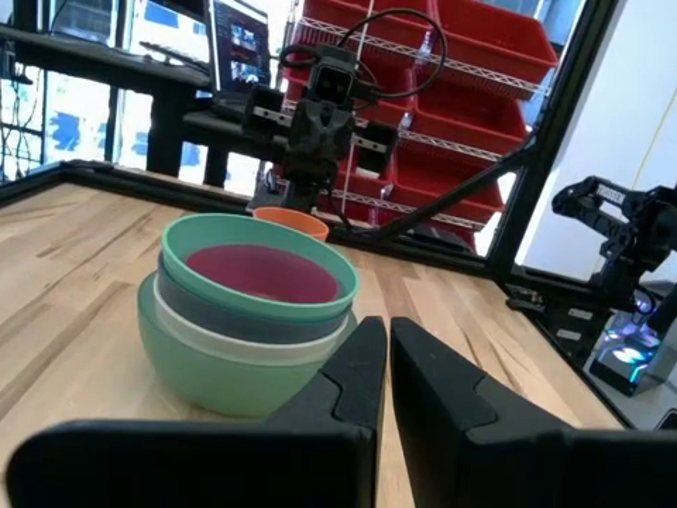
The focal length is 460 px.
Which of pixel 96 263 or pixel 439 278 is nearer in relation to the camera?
pixel 96 263

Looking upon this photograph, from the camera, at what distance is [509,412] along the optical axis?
61mm

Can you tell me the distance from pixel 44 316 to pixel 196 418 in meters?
0.18

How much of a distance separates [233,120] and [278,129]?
19.18 inches

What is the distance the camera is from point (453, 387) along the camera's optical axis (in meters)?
0.07

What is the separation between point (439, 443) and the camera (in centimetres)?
6.6

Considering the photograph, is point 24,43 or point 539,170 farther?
point 24,43

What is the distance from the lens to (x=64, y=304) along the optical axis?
1.381ft

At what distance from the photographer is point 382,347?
86 mm

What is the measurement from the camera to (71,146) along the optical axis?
309.0cm

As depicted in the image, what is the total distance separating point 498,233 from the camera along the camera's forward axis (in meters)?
0.84

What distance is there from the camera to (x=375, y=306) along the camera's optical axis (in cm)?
59.7

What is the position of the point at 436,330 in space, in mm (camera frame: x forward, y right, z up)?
(579, 125, -98)

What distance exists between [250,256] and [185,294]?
5.23 inches

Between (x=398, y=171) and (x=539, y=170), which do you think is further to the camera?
(x=398, y=171)

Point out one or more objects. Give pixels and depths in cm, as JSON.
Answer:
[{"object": "magenta-pink bowl", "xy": [261, 271], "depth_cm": 41.7}]

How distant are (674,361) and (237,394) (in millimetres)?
3109

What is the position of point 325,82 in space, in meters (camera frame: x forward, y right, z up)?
(0.567, -0.016, 0.212)
